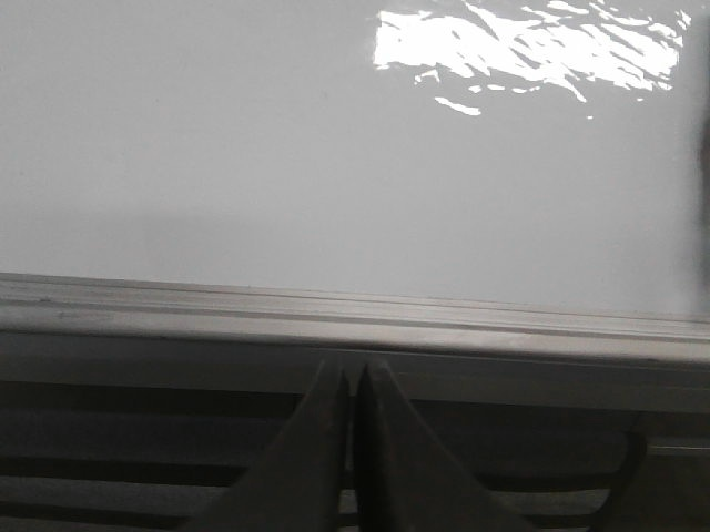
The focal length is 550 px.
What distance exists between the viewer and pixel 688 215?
0.22 metres

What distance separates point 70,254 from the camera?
197 mm

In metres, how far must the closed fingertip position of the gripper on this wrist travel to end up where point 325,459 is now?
0.04

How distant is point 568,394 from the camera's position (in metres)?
0.21

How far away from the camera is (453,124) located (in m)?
0.21

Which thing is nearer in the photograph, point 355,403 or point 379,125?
point 355,403

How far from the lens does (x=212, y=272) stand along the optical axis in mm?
201

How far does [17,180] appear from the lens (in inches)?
7.77

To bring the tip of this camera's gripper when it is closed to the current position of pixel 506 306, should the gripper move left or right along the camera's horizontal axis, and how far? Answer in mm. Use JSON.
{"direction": "right", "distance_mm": 58}

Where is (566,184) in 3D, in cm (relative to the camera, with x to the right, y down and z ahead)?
(8.2, -2.3, 21.5)

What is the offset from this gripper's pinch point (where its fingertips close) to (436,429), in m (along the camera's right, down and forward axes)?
(0.032, 0.041, 0.102)

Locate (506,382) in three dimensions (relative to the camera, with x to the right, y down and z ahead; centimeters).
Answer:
(5.6, 5.2, 20.3)

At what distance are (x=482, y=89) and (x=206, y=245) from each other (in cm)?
12.2

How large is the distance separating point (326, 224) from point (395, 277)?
33mm

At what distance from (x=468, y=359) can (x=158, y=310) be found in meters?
0.11

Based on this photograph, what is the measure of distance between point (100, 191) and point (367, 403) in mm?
149

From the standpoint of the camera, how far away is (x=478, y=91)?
21.5cm

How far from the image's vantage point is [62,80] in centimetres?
20.2

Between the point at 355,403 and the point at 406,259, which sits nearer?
the point at 355,403

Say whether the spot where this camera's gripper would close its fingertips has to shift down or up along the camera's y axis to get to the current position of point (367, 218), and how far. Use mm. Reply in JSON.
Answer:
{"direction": "up", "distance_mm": 42}

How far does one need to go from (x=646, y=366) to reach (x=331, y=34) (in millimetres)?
173

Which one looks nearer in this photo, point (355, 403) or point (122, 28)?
point (355, 403)

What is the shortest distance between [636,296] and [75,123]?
220 mm

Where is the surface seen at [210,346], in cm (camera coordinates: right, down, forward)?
(-5.1, 3.6, 19.3)

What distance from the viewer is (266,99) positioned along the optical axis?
0.681ft
